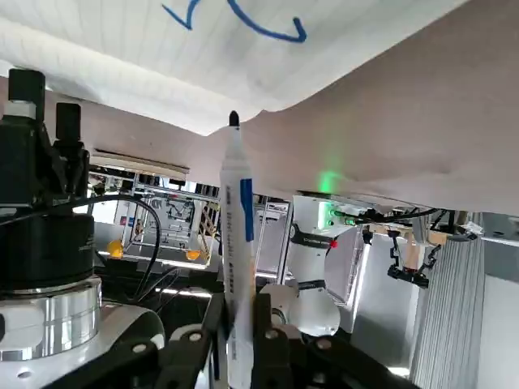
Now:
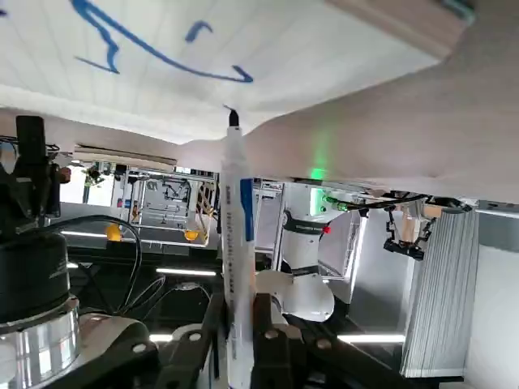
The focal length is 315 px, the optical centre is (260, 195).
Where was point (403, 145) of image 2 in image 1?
[421, 128]
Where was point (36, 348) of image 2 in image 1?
[60, 317]
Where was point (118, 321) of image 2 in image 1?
[132, 309]
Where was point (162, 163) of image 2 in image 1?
[174, 171]
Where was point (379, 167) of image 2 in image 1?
[393, 165]
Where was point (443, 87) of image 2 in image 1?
[469, 39]
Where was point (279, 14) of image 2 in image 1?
out of view
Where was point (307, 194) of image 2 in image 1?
[315, 207]
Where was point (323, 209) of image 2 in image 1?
[331, 223]
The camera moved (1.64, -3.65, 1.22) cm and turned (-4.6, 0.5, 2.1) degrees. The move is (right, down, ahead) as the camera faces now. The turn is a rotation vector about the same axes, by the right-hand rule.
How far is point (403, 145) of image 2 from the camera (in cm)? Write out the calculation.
In image 1: (421, 128)
Lens distortion: small
With the camera's turn undone = (421, 128) rotated by (4.6, -0.5, -2.1) degrees = (418, 95)
Parallax in y = 95 - 145 = -50 px
Pixels from centre = 95 - 195 = -100 px
Depth = (focal length * move down - pixels from centre * move ahead) / parallax = (315 * (-3.65) - (-100) * 1.22) / (-50) = (-1149.75 - (-122)) / (-50) = -1027.75 / (-50) = 20.6 cm
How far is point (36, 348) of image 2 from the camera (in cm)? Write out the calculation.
In image 1: (60, 317)
Lens distortion: small
With the camera's turn undone = (60, 317) rotated by (4.6, -0.5, -2.1) degrees = (66, 296)
Parallax in y = 296 - 348 = -52 px
Pixels from centre = 296 - 195 = 101 px
Depth = (focal length * move down - pixels from centre * move ahead) / parallax = (315 * (-3.65) - 101 * 1.22) / (-52) = (-1149.75 - 123.22) / (-52) = -1272.97 / (-52) = 24.5 cm
